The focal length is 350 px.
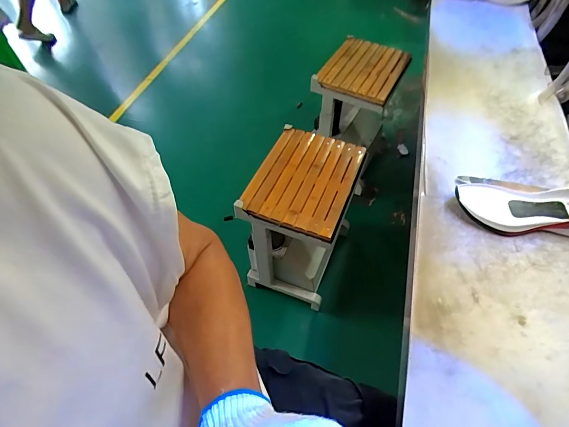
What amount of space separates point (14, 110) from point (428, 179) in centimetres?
64.6

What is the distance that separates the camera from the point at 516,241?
58.2cm

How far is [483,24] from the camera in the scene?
40.32 inches

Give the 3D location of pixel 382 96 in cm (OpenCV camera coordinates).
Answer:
(34.5, -41.2, 121.6)

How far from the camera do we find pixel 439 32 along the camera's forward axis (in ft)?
3.309

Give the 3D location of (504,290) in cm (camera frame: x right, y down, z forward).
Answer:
(34.5, 12.1, 53.4)

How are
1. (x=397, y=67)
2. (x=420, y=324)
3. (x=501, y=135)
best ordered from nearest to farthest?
(x=420, y=324) → (x=501, y=135) → (x=397, y=67)

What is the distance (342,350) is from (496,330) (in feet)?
2.627

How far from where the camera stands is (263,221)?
0.956 metres

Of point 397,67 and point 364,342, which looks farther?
point 397,67

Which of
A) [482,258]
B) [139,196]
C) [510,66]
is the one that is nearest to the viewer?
[139,196]

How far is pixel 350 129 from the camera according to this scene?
1680mm

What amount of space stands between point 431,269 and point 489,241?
0.402ft

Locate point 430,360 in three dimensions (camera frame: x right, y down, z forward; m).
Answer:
(0.203, 0.202, 0.476)

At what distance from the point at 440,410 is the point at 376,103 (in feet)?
3.438

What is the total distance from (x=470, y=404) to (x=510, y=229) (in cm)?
29.6

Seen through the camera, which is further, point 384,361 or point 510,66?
point 384,361

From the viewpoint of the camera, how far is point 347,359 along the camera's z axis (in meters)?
1.213

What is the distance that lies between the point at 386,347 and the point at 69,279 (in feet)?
3.764

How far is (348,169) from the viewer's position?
104.8 centimetres

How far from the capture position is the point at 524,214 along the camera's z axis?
0.597 m

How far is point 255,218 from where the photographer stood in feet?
3.179

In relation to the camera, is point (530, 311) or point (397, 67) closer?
point (530, 311)
